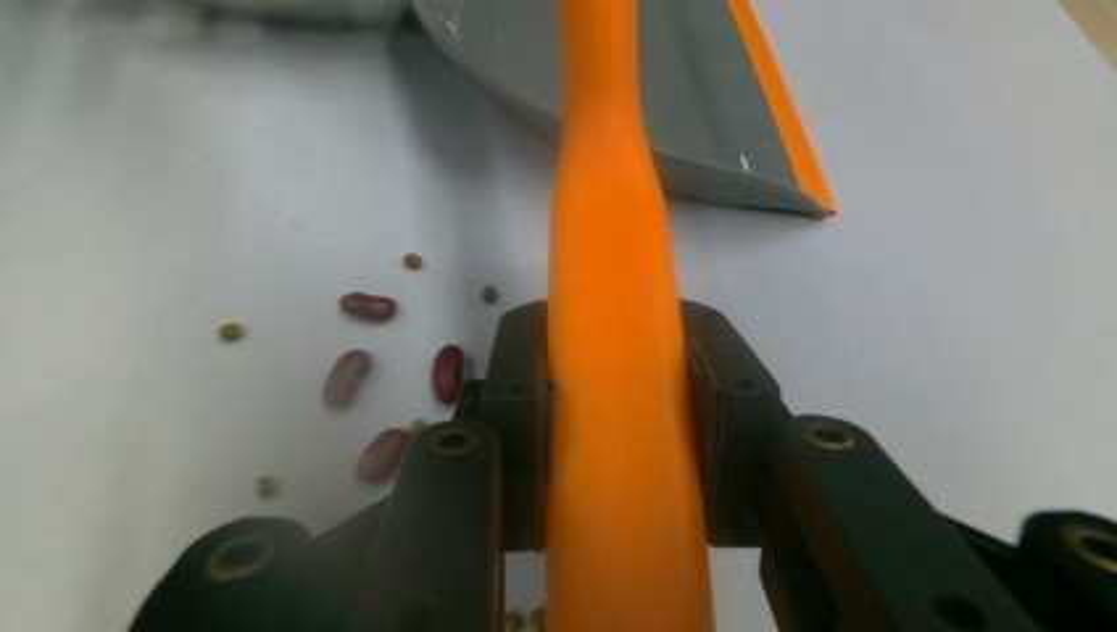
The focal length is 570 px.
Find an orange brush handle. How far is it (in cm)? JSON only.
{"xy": [625, 530], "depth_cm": 7.3}
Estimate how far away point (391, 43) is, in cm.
21.5
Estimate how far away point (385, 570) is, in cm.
5.2
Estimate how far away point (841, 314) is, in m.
0.182
